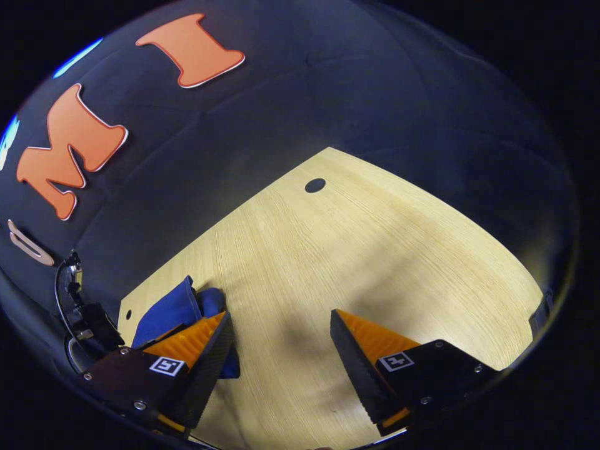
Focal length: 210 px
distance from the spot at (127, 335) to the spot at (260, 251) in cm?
66.8
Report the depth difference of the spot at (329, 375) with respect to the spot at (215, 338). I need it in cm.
9.8
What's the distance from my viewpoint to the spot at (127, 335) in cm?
40.8
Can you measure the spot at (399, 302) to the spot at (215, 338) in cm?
24.0
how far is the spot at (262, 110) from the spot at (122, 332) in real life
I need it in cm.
100.7
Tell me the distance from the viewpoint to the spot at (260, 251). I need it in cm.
41.2
